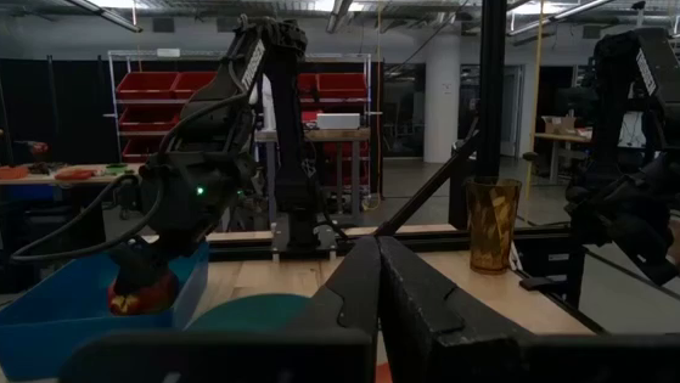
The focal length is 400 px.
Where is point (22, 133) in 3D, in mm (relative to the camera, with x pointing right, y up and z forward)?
(-2841, 523, 3535)

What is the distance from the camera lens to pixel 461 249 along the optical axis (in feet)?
2.604

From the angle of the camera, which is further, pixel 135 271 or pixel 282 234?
pixel 282 234

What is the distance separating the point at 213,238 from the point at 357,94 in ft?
9.394

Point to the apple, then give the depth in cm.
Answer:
(144,294), 43.5 cm

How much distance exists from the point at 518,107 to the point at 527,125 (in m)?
0.256

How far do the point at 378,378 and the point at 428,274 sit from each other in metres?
0.344

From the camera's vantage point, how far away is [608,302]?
2293mm

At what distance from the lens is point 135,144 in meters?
3.550

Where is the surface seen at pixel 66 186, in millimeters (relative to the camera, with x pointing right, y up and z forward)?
(-1833, 33, 2647)

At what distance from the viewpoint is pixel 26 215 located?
2599 millimetres

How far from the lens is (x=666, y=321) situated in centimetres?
207.4

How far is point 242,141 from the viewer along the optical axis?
0.453 meters

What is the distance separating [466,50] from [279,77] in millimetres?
5016

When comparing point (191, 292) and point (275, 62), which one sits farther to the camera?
point (275, 62)

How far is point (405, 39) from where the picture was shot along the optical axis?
16.259 feet

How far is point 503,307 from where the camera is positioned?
0.560 m
